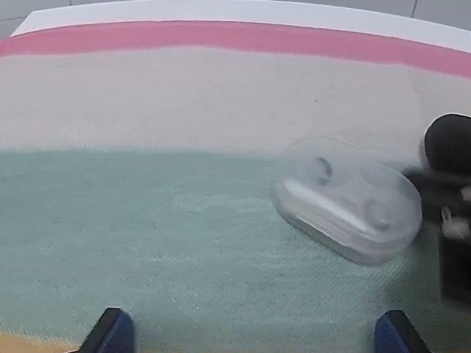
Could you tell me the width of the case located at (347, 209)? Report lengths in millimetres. approx. 58 millimetres
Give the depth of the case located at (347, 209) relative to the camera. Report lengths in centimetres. approx. 15.0 centimetres
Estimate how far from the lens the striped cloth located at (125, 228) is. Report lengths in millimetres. approx. 142 millimetres
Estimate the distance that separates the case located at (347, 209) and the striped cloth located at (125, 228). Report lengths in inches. approx. 3.3 inches
